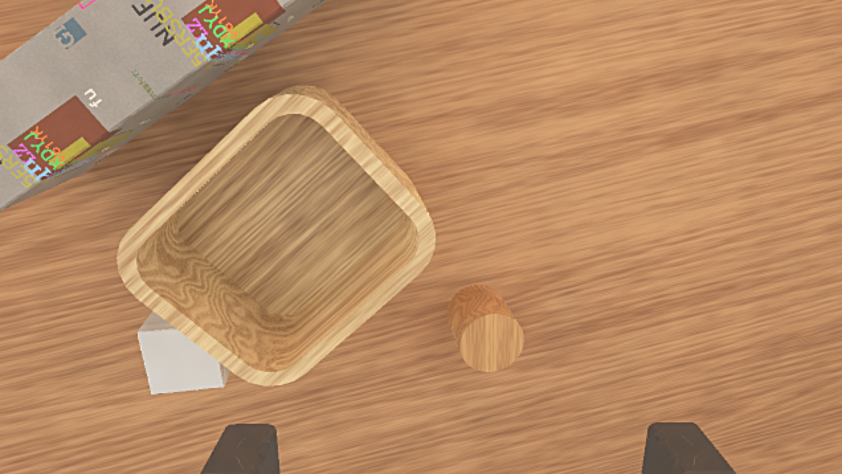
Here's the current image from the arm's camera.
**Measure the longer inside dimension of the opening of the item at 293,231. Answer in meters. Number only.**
0.110

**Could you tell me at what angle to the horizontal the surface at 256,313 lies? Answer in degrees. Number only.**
90

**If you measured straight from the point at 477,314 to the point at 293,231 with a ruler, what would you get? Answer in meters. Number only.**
0.119

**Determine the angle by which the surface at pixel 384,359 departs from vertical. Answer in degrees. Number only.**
90

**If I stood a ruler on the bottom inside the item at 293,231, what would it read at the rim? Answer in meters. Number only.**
0.062

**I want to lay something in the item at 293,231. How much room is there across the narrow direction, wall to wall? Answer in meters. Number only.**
0.092

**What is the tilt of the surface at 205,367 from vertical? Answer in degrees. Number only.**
90

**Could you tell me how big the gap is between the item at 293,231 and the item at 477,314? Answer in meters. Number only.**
0.057

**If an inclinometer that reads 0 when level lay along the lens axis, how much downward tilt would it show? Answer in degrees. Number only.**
69

